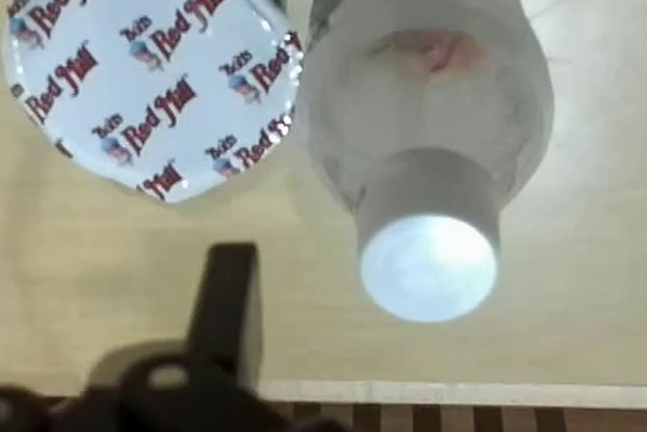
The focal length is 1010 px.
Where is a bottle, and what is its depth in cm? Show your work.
Pixel: (433, 87)
Endpoints: (303, 64), (552, 104)
Size in the image = √((552 − 303)² + (104 − 64)²) = 252 px
Real size ≈ 6.3 cm
Depth = focal length × real size ÷ size in the image = 1010 × 6.3 ÷ 252 = 25.2 cm
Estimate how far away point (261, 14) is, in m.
0.31
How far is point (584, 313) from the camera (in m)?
0.49
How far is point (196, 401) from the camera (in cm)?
11.1
